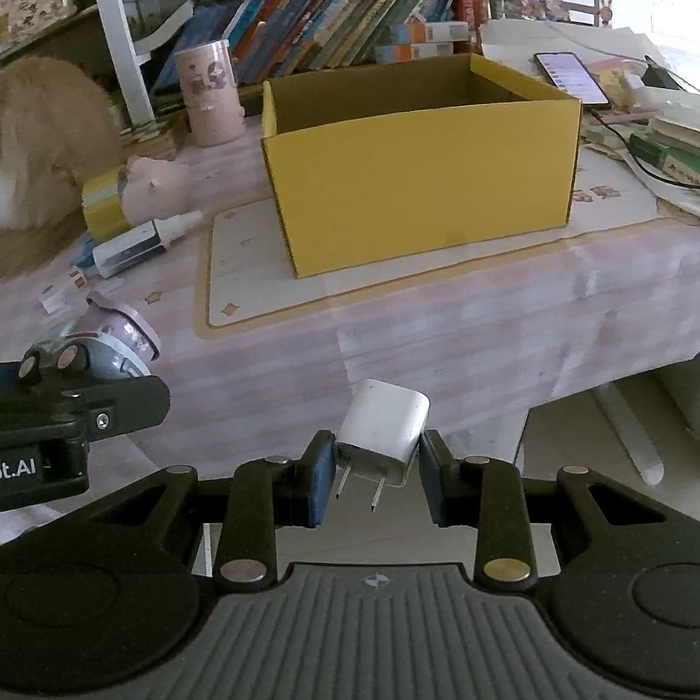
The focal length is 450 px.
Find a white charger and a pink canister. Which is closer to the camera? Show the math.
White charger: at (378, 434), depth ≈ 13.8 cm
Pink canister: at (209, 88), depth ≈ 56.3 cm
Comparison: 13.8 < 56.3
Closer to the camera: white charger
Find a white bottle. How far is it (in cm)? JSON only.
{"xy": [149, 239], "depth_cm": 38.7}
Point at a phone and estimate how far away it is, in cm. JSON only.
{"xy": [565, 69], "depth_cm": 57.3}
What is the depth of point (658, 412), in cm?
102.6
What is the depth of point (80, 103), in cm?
44.2
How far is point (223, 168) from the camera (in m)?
0.546
